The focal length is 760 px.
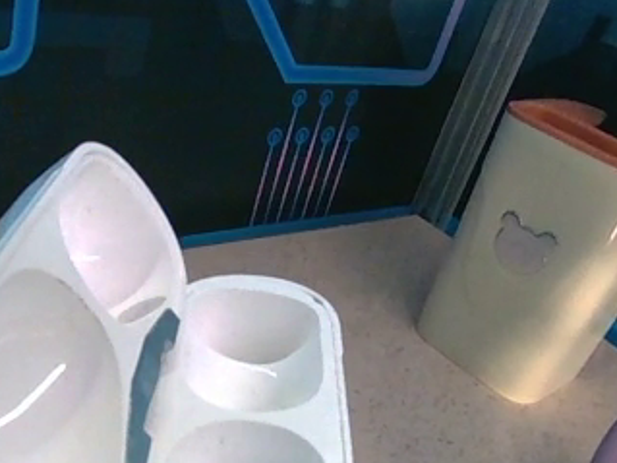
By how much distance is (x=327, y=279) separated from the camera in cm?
69.9

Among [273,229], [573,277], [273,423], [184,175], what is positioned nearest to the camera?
[273,423]

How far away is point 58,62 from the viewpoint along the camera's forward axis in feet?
1.790

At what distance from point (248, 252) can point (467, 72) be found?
1.175 ft

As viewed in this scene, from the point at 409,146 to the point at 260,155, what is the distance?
0.739ft

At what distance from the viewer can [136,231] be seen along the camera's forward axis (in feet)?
0.289

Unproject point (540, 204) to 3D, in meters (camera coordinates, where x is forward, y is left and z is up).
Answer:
(0.567, -0.164, 0.018)

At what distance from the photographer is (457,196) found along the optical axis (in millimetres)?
929

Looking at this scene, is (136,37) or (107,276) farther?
(136,37)

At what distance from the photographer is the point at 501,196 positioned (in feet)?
1.926

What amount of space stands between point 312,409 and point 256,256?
62.7 cm

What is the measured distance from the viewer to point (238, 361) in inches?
3.54

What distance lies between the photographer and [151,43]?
0.593m

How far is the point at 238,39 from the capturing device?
2.131 feet

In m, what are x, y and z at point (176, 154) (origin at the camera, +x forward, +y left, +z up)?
(0.666, 0.117, 0.068)

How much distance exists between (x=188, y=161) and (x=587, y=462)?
40.6 centimetres

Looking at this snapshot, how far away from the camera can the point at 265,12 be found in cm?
65.7

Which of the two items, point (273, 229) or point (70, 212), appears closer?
point (70, 212)

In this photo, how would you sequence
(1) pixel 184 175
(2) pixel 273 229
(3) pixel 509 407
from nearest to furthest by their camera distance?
(3) pixel 509 407, (1) pixel 184 175, (2) pixel 273 229

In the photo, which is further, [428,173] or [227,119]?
[428,173]

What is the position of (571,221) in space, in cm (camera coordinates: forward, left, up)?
(55.4, -18.2, 0.5)

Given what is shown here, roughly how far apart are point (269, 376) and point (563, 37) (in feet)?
2.745

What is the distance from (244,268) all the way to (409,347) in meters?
0.170
